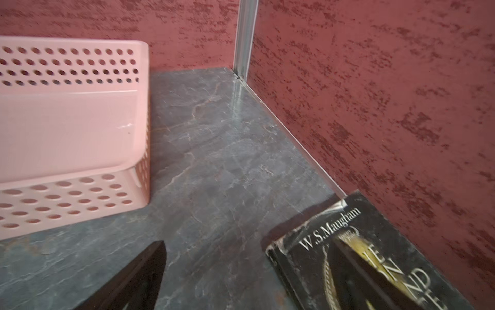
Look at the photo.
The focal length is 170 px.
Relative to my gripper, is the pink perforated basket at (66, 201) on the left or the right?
Left.

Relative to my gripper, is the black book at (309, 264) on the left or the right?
Right.

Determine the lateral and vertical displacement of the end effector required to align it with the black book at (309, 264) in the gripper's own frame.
64 mm right and 83 mm down.

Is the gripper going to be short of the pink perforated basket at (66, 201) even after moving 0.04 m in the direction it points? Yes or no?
Yes.

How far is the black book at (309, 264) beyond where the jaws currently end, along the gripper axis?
Roughly 47 mm.

